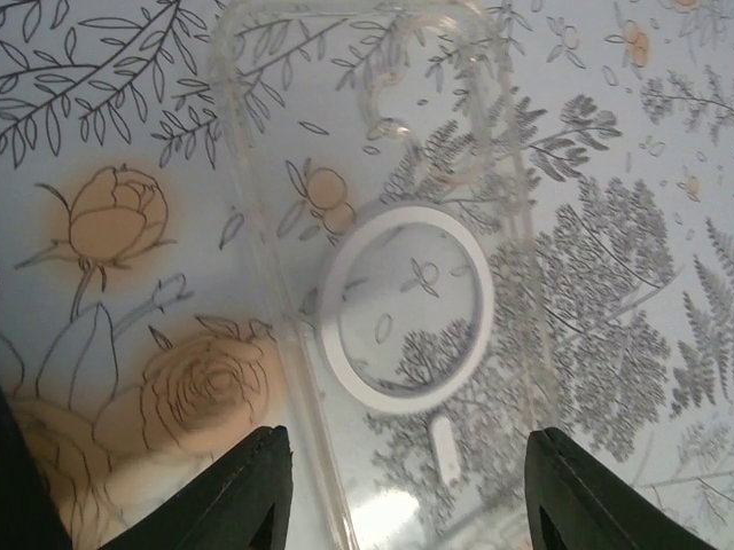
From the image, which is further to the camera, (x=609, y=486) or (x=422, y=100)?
(x=422, y=100)

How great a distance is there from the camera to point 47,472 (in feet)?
0.308

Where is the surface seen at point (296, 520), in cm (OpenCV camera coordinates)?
(-1.7, 5.8, 11.8)

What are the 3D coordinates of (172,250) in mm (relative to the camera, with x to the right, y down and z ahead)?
(-39, -5, 103)

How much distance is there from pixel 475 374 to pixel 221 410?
2.86 inches

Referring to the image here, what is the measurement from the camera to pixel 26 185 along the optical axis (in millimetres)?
91

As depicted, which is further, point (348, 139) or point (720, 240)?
point (720, 240)

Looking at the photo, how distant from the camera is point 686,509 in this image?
8.28 inches

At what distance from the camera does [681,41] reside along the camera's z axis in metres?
0.196

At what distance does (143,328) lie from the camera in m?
0.101

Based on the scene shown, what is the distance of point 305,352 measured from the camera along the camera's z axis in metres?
0.118

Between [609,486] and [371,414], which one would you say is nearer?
[609,486]

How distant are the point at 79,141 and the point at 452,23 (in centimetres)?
9.8

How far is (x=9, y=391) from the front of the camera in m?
0.091

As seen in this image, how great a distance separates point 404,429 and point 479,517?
43 millimetres

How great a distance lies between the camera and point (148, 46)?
0.099 m

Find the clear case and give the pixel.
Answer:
[419, 219]

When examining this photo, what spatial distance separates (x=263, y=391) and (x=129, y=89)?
0.221ft
